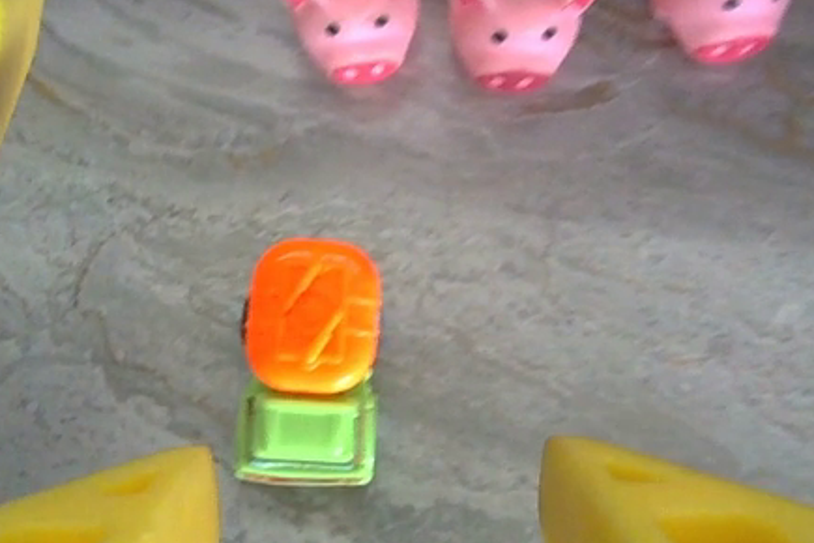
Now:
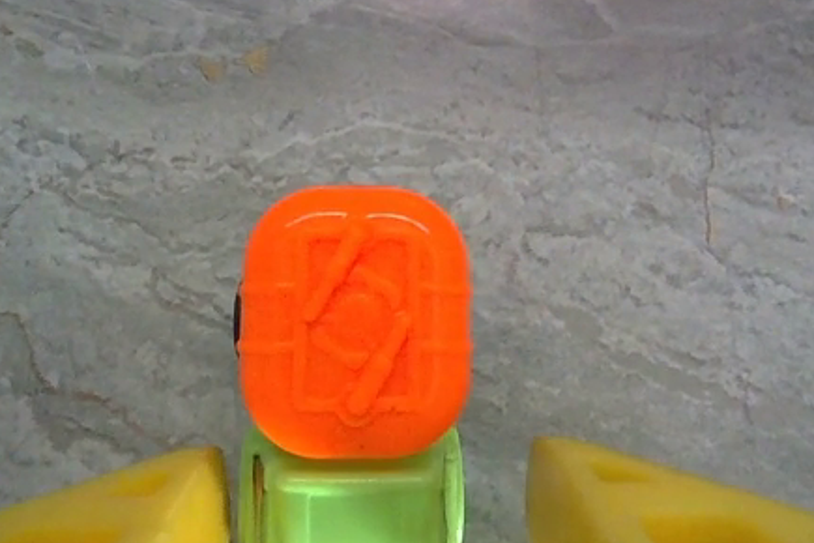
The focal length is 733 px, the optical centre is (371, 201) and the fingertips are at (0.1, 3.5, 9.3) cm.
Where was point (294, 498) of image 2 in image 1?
[271, 413]
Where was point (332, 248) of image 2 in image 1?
[302, 271]
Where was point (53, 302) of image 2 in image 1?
[123, 305]
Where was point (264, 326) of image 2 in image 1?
[261, 314]
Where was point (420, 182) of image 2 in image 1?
[366, 242]
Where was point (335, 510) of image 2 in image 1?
[293, 421]
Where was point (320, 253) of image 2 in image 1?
[295, 274]
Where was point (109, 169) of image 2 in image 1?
[166, 221]
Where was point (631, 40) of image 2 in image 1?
[507, 160]
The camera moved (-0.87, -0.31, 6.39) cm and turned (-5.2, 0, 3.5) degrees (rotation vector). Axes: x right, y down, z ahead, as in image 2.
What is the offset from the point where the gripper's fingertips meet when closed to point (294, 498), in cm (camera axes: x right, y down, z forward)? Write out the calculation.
Match in image 1: (271, 413)
Lens distortion: small
With the camera's turn undone = (271, 413) rotated by (5.2, 0, -3.5) degrees = (284, 348)
Disparity in y = 348 − 498 = -150 px
Pixels from centre = 348 − 201 = 147 px
Depth = (focal length × move down − pixels from centre × move ahead) ÷ disparity = (733 × (-0.31) − 147 × 6.39) ÷ (-150) = (-227.23 − 939.33) ÷ (-150) = -1166.56 ÷ (-150) = 7.8 cm
Right of the camera = (x − centre x) × depth ÷ focal length = (294 − 371) × 7.8 ÷ 733 = -0.8 cm
Down from the camera = (y − centre y) × depth ÷ focal length = (498 − 201) × 7.8 ÷ 733 = 3.2 cm
Offset = (right, down, depth) − fingertips = (-0.8, 3.2, 7.8) − (0.1, 3.5, 9.3) = (-0.9, -0.3, -1.5) cm
Is that point where the fingertips would close? yes
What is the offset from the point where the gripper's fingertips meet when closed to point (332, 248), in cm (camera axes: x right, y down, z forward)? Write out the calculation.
Match in image 1: (302, 271)
Lens distortion: small
With the camera's turn undone = (302, 271) rotated by (5.2, 0, -3.5) degrees = (305, 208)
Disparity in y = 208 − 248 = -40 px
Pixels from centre = 208 − 201 = 7 px
Depth = (focal length × move down − pixels from centre × move ahead) ÷ disparity = (733 × (-0.31) − 7 × 6.39) ÷ (-40) = (-227.23 − 44.73) ÷ (-40) = -271.96 ÷ (-40) = 6.8 cm
Right of the camera = (x − centre x) × depth ÷ focal length = (332 − 371) × 6.8 ÷ 733 = -0.4 cm
Down from the camera = (y − centre y) × depth ÷ focal length = (248 − 201) × 6.8 ÷ 733 = 0.4 cm
Offset = (right, down, depth) − fingertips = (-0.4, 0.4, 6.8) − (0.1, 3.5, 9.3) = (-0.5, -3.1, -2.5) cm
Is that point where the fingertips would close? no
